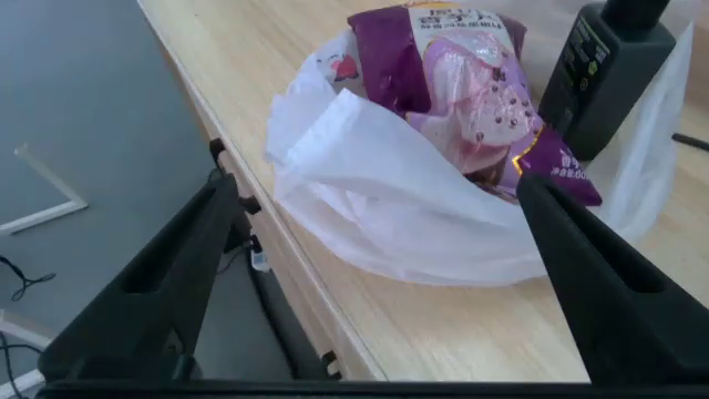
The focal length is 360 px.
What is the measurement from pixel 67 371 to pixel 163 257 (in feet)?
0.103

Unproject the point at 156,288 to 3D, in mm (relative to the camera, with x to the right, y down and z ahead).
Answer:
(-44, 20, 81)

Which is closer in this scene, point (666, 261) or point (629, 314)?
point (629, 314)

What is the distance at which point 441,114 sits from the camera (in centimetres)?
23.8

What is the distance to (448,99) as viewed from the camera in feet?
0.783

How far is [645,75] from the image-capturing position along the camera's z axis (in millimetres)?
232

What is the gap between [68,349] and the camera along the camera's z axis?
0.062 m

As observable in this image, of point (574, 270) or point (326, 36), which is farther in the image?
point (326, 36)

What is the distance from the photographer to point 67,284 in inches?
50.80

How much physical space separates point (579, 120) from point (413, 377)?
0.712 feet

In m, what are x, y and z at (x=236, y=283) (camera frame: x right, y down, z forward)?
(-0.424, 0.309, 1.312)

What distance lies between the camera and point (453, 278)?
8.49 inches

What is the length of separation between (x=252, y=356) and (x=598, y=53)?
1.213 m

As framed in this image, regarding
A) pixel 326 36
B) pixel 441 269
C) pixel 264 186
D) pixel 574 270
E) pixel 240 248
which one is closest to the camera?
pixel 574 270

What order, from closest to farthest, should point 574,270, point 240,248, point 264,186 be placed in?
point 574,270 < point 264,186 < point 240,248

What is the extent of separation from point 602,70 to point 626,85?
0.071 ft

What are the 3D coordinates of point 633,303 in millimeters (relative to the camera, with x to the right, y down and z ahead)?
(57, 21, 72)

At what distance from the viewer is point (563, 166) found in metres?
0.226

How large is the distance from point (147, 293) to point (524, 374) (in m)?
0.206

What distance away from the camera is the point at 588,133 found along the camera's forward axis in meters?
0.273

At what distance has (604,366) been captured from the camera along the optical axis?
8.0 centimetres

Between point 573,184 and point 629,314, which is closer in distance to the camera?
point 629,314

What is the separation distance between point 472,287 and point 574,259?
0.482 ft
